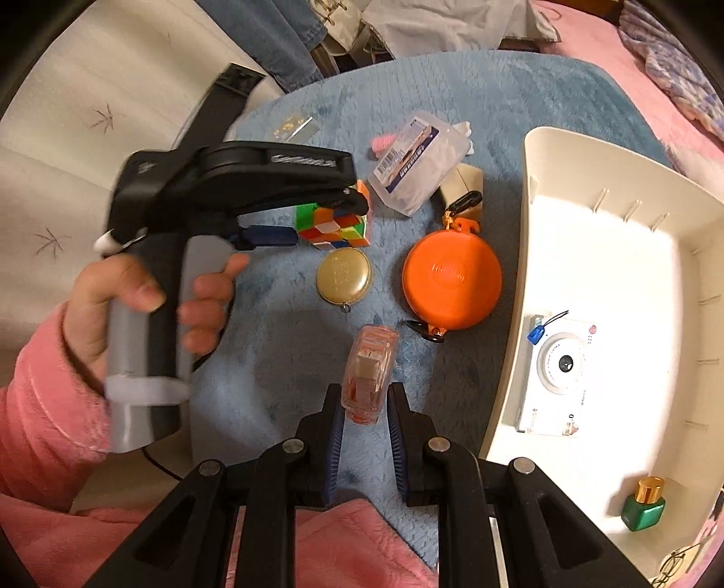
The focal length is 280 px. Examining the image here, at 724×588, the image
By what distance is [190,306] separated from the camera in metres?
0.127

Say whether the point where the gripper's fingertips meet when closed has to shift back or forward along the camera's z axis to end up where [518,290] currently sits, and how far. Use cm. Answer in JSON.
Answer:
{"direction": "forward", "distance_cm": 4.4}

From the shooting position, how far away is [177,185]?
9.4 cm

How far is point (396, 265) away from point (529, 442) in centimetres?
19.2

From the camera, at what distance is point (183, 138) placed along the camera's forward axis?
9.9 centimetres

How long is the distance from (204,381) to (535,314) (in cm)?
38.0

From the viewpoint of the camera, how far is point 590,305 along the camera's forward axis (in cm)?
17.6

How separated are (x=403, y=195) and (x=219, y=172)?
154 millimetres

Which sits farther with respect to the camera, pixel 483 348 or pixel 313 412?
pixel 313 412

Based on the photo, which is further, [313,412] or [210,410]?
[210,410]

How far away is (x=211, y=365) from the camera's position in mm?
315

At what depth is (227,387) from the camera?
300 mm

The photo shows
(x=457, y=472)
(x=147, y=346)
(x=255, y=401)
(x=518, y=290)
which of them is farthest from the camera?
(x=255, y=401)

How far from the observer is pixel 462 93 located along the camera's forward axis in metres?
0.246

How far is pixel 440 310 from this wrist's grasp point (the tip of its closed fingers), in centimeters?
9.1

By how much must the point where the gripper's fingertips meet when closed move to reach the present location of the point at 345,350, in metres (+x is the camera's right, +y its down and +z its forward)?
(-0.020, -0.008, 0.124)

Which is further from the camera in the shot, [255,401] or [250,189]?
[255,401]

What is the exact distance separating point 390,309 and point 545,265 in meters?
0.142

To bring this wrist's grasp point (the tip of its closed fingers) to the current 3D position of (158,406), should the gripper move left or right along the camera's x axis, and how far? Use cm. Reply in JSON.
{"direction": "left", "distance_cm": 10.2}

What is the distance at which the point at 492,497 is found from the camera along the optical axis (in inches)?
2.39

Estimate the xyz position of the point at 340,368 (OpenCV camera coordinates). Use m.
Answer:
(-0.024, 0.045, 0.252)

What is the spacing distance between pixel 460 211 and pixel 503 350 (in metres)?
0.117

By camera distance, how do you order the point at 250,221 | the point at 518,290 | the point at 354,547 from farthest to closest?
the point at 250,221 > the point at 354,547 > the point at 518,290

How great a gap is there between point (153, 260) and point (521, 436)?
0.272 metres

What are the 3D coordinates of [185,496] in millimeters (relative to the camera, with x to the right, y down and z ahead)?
(-46, 45, 49)

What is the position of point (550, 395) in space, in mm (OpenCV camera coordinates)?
(135, 56, 167)

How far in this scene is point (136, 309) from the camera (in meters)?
0.100
